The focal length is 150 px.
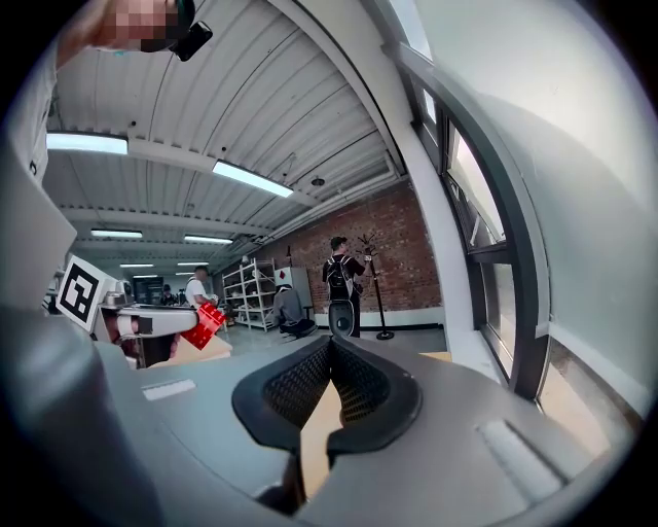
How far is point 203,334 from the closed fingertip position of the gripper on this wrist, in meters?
0.191

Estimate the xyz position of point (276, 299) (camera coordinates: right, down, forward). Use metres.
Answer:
(-0.972, 0.719, 2.617)

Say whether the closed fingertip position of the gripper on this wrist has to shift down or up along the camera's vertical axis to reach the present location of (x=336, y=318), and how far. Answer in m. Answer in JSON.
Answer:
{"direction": "down", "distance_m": 0.701}

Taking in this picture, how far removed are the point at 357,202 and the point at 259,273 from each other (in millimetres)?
3208

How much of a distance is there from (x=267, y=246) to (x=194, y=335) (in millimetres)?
4881

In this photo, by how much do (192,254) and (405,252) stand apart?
271.19 inches

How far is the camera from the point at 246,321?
178.60 inches

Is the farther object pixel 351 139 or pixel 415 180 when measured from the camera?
pixel 351 139

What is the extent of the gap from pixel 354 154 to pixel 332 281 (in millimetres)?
1996

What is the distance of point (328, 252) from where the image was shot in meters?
3.390

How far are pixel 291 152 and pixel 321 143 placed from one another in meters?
0.443

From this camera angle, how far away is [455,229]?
3.818 feet

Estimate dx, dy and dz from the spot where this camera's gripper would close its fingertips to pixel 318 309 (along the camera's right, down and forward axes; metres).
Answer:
(-0.287, 1.149, 3.446)

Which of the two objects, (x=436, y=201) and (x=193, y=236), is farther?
(x=193, y=236)

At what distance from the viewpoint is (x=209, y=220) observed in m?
3.068

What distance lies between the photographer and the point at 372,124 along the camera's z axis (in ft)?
5.244

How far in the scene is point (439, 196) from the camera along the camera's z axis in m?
1.234

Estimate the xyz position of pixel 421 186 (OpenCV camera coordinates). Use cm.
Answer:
(89.9, -71.5, 132.6)

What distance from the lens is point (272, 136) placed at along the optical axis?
1.563m

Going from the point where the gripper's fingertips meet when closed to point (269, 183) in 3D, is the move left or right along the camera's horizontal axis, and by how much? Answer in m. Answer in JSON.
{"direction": "left", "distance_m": 0.852}

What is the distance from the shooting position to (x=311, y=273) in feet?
12.050

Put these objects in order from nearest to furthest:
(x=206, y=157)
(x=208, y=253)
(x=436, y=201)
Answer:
(x=436, y=201), (x=206, y=157), (x=208, y=253)

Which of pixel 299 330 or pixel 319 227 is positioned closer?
pixel 299 330

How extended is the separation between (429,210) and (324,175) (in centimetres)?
198.7

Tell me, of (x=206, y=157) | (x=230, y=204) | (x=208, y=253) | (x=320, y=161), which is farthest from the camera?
(x=208, y=253)

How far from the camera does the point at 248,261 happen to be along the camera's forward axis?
4.595 m

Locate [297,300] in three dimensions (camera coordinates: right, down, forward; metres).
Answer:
(-0.620, 0.778, 2.814)
